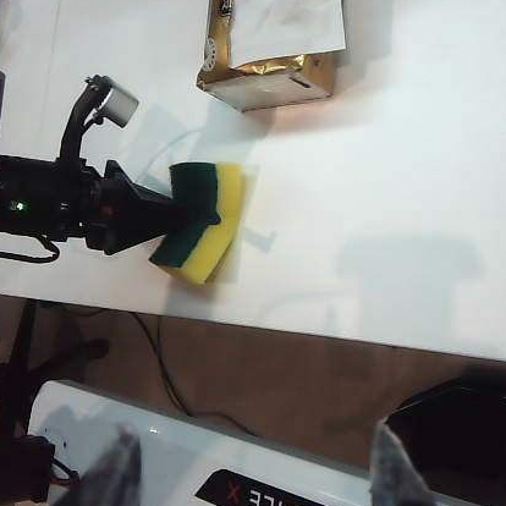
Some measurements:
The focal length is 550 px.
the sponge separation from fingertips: 38.1 centimetres
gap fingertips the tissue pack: 32.8 centimetres
